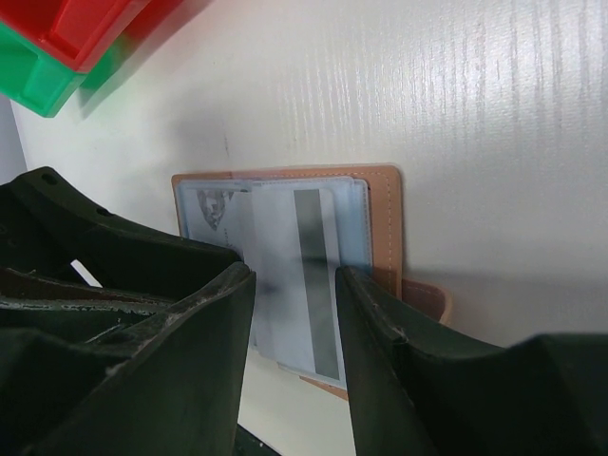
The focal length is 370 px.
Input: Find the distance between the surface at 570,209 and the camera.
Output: Approximately 9.9 centimeters.
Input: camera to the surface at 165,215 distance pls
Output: About 26.1 centimeters from the camera.
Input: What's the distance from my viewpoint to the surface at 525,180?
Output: Approximately 10.4 centimeters.
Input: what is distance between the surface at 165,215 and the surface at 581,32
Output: roughly 24.1 centimeters
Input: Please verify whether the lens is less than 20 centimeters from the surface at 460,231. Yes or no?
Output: Yes
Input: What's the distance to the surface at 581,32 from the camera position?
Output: Looks like 8.9 centimeters.
